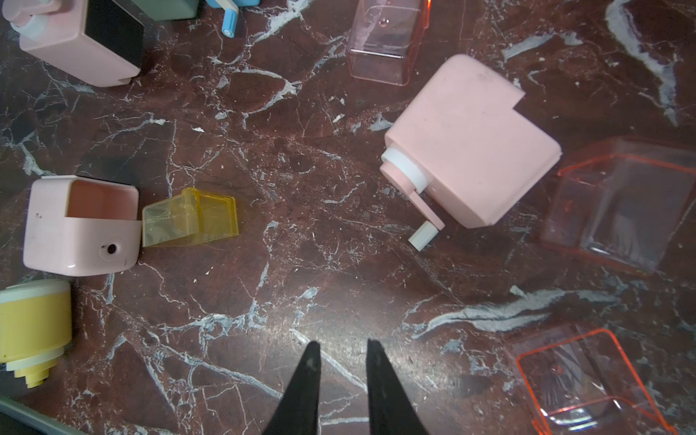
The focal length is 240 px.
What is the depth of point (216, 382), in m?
0.216
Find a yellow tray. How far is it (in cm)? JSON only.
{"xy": [192, 218], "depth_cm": 17.9}
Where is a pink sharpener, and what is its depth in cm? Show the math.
Pixel: (470, 143)
Endpoints: (406, 107), (509, 209)
Apparent size = √((509 - 406)² + (209 - 107)²) = 145 px
Real size ≈ 7.6 cm
Distance from the camera = focal length × real size / apparent size = 240 × 7.6 / 145 = 12.6 cm
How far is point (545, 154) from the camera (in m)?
0.122
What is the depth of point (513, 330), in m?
0.166
